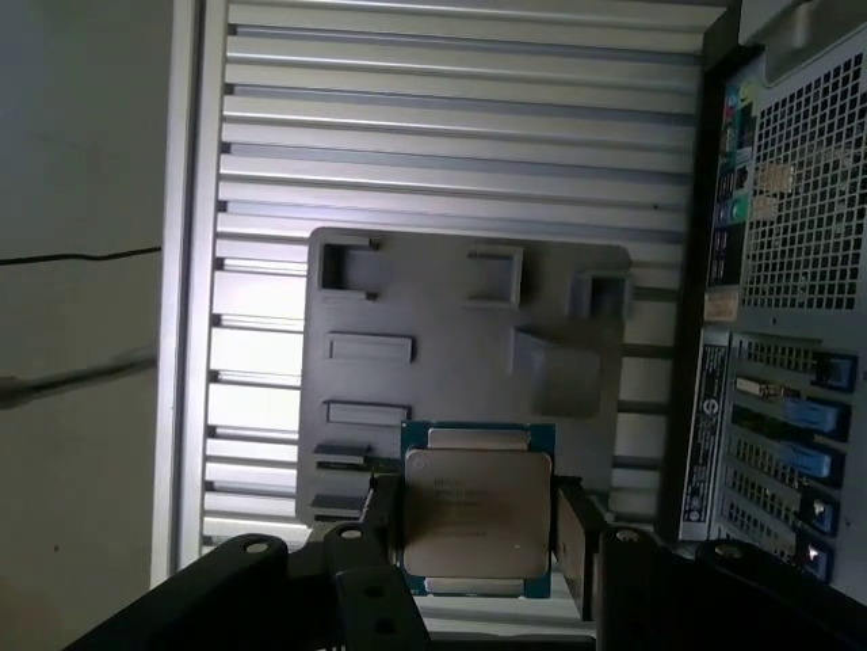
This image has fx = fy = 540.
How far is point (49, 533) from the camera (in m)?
1.236
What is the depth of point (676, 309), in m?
0.366
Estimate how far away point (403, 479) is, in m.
0.158
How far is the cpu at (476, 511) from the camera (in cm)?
15.8
